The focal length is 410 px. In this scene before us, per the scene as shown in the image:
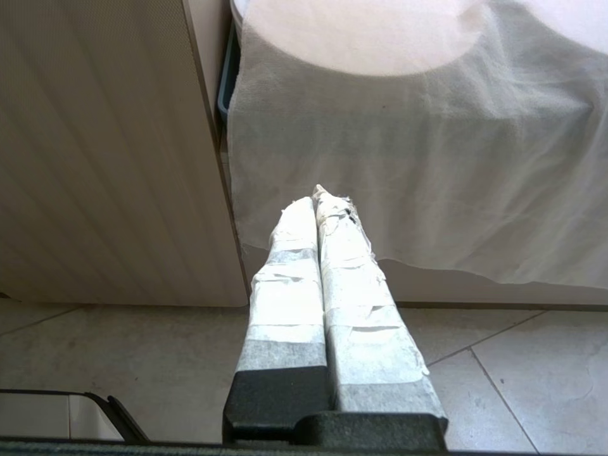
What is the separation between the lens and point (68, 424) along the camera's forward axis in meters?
0.400

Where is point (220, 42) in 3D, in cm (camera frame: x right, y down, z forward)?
(-7.4, -16.4, 35.4)

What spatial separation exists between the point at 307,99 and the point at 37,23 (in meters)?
0.197

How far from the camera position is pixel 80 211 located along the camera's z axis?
43.5 cm

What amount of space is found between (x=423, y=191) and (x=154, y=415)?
538mm

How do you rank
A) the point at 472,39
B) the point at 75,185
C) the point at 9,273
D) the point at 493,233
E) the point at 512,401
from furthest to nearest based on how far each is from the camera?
1. the point at 512,401
2. the point at 9,273
3. the point at 493,233
4. the point at 75,185
5. the point at 472,39

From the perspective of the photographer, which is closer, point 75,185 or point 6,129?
point 6,129

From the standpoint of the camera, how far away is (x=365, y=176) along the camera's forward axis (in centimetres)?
40.3

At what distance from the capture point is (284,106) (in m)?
0.343

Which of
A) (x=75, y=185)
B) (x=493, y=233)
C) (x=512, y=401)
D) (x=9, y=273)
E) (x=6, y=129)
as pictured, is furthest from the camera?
(x=512, y=401)

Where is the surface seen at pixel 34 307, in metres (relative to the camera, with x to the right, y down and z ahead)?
(-0.504, 0.149, 0.720)

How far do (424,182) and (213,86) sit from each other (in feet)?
0.718

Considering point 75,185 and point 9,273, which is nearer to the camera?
point 75,185

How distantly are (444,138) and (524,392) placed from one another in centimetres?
51.7

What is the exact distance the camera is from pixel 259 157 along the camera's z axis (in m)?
0.381

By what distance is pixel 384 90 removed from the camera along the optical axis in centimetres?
33.4

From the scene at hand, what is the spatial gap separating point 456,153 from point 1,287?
2.296 feet

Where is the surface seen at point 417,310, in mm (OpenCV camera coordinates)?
(202, 150, 739)

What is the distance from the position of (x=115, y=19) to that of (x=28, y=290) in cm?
56.3

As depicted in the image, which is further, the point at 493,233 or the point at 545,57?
the point at 493,233

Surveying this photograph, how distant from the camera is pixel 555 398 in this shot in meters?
0.663

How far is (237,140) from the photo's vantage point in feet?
1.202

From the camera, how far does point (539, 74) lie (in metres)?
0.370
